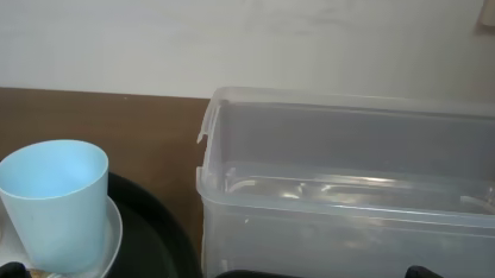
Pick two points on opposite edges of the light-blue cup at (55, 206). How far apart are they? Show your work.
True size ≈ 6.5 cm
Edge pixels: (5, 206), (105, 206)
Size in the image = 105 − 5 = 100 px
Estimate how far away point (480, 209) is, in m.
0.40
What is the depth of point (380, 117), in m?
0.40
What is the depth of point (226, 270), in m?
0.28
